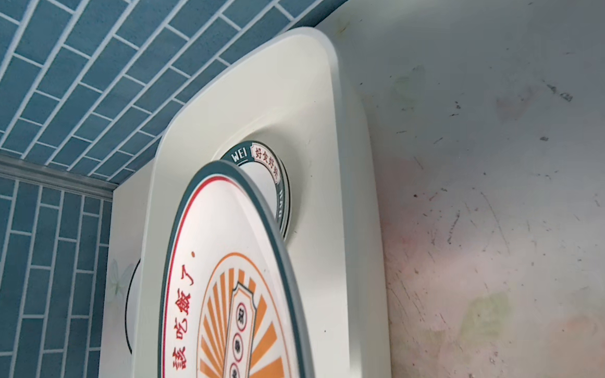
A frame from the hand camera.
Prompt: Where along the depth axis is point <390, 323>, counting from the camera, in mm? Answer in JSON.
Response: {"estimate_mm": 314}

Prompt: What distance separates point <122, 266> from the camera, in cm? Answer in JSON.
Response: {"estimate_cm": 72.6}

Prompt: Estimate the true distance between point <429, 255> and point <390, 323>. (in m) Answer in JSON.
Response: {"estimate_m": 0.069}

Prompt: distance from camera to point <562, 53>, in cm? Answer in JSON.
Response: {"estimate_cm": 28.0}

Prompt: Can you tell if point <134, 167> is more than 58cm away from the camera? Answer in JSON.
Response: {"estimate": true}

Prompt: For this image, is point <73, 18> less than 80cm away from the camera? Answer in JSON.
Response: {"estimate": true}

